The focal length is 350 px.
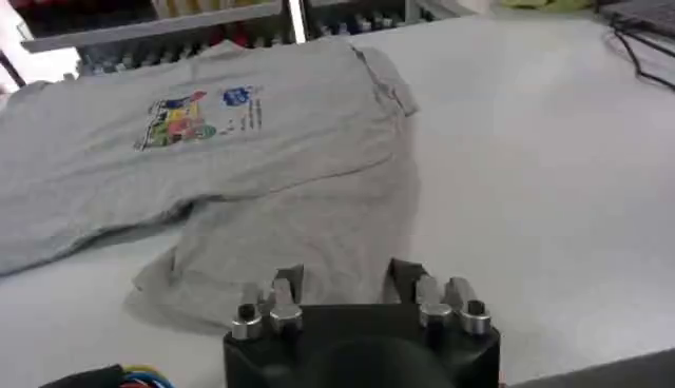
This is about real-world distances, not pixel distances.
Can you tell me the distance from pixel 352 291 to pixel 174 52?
1.489 metres

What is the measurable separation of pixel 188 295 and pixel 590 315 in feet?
0.825

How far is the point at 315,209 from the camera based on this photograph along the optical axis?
287 millimetres

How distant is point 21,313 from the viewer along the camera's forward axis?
24.4cm

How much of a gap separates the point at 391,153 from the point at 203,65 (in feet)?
1.367

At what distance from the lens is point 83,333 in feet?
0.740

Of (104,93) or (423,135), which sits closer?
(423,135)

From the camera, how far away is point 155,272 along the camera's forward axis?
0.248m

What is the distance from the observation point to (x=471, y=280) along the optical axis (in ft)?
0.749

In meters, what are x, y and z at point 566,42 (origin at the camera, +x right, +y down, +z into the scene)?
(0.326, -0.229, 0.500)

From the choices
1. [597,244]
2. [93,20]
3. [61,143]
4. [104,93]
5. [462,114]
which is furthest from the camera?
[93,20]

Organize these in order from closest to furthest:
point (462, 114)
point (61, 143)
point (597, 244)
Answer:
point (597, 244) < point (462, 114) < point (61, 143)

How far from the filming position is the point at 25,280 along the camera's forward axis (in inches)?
10.50

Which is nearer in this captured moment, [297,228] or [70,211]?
[297,228]

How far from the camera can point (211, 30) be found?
1385 mm

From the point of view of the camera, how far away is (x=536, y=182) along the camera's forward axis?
29.1 cm

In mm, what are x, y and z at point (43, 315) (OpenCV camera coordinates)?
(-207, 80, 240)

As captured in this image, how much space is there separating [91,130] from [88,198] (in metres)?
0.165

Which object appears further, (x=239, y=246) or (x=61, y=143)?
(x=61, y=143)

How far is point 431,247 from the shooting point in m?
0.253

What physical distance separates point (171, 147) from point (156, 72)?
28.1cm

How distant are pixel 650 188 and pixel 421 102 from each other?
23.0cm

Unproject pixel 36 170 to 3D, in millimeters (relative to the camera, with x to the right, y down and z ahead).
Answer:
(-343, -34, 387)
